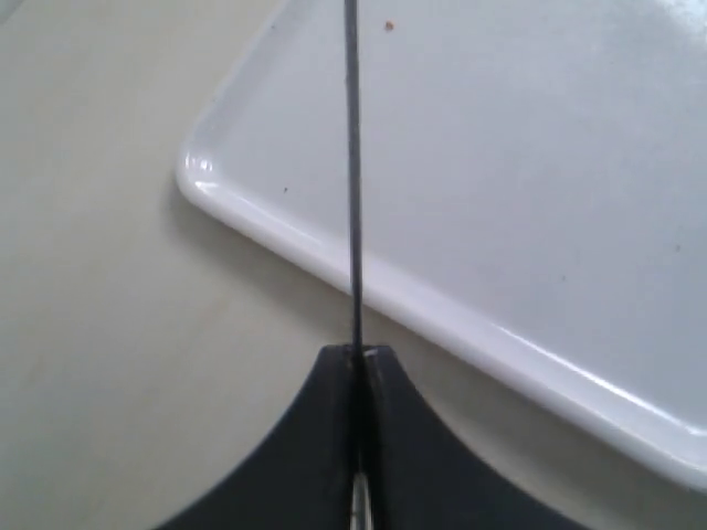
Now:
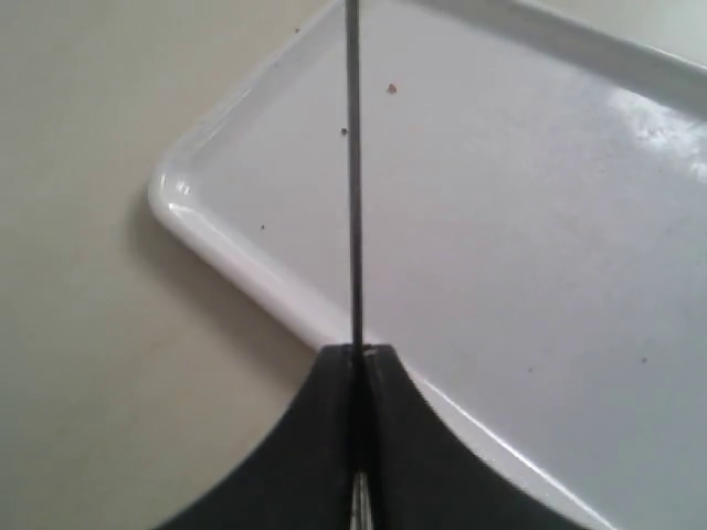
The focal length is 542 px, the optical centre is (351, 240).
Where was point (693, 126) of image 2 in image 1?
out of view
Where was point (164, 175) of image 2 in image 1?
[187, 155]
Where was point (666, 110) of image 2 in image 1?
out of view
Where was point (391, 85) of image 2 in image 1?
[388, 22]
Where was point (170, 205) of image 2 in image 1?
[197, 184]
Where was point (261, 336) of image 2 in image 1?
[299, 290]
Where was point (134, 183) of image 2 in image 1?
[163, 169]
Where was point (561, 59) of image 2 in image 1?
out of view
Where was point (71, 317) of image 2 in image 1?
[130, 300]
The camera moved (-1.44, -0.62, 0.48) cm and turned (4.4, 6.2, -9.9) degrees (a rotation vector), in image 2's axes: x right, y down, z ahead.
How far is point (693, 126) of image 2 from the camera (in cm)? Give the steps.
Match in image 1: out of view, so can't triangulate
Estimated depth: about 23.0 cm
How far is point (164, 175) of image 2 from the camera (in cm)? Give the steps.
Match in image 1: (187, 155)
Lens distortion: small
Corrected for the turn = (187, 155) rotated by (-4.4, -6.2, 9.9) degrees = (137, 162)
Shift in x = 137 - 164 = -27 px
Pixels from centre = 137 - 351 = -214 px
Depth = (focal length * move right - pixels from centre * move ahead) / shift = (542 * (-1.44) - (-214) * 0.48) / (-27) = (-780.48 - (-102.72)) / (-27) = -677.76 / (-27) = 25.1 cm
